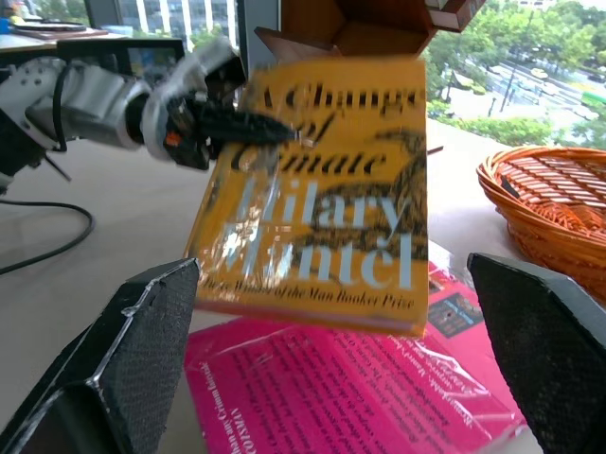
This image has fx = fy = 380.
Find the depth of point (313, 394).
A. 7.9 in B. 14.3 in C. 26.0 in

A

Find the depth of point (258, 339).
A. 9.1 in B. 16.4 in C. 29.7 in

A

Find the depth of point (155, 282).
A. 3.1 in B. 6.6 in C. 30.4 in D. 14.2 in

A

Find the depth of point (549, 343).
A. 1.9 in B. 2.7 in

B

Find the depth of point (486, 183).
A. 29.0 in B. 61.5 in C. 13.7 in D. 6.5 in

C

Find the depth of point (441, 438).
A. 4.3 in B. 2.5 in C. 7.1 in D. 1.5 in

C

